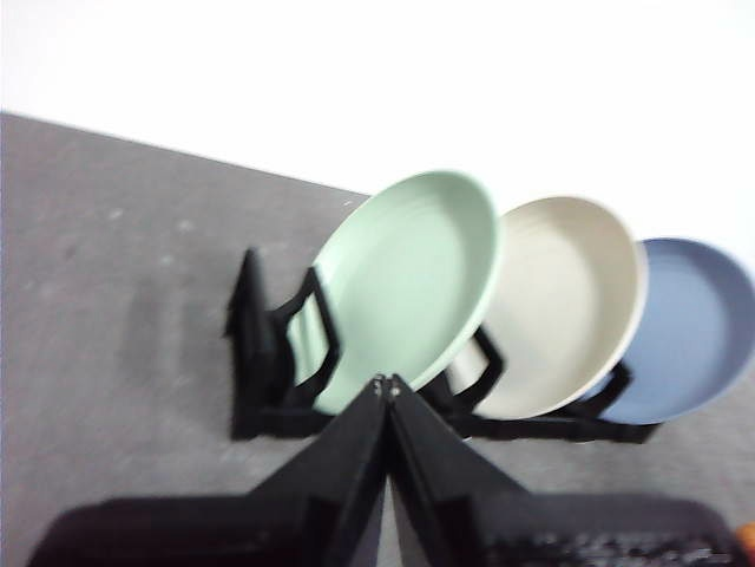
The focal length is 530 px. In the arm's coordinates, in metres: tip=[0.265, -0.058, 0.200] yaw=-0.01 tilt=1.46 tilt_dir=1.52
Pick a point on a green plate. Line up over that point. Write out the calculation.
Green plate: at (407, 266)
Where the gripper would land: below the image
Gap right in the image ~ 0.048 m
Gap up in the image ~ 0.270 m
Image right, in the arm's axes = (cos(yaw), sin(yaw)) = (cos(-0.01), sin(-0.01)) = (1.000, -0.010)
Image up, in the arm's axes = (-sin(yaw), cos(yaw)) = (0.010, 1.000)
Move = gap right * image right + gap up * image up = 0.048 * (1.000, -0.010) + 0.270 * (0.010, 1.000) = (0.051, 0.270) m
Target = tip + move = (0.265, -0.058) + (0.051, 0.270) = (0.316, 0.212) m
Length of the move = sqrt(0.051**2 + 0.270**2) = 0.275 m
Lined up already (within 0.02 m)? 0.275 >= 0.02, so no
